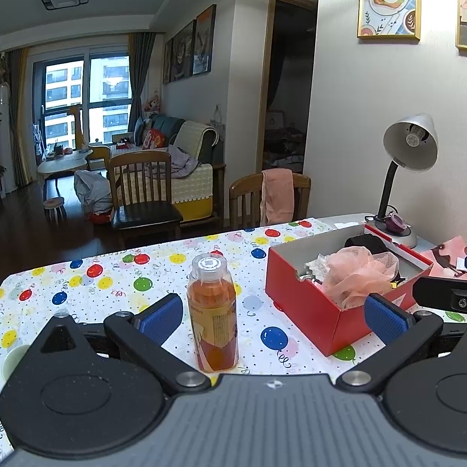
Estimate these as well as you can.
width check, the juice bottle vs 30 mm: is it wider
True or false?

true

Which one is closer up, the desk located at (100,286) or the red box?

the red box

How far away does the juice bottle sit from the point where this was shot?

331 mm

